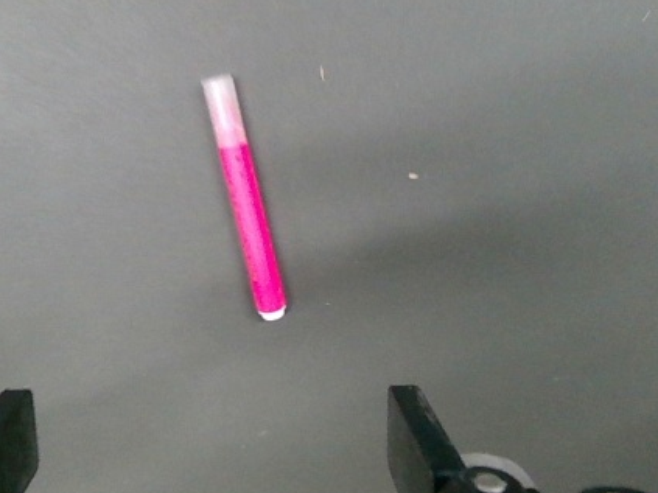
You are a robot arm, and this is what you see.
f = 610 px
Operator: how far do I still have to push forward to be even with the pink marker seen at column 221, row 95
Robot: Around 15.6 centimeters.
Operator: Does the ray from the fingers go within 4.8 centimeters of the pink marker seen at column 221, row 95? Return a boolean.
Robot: False
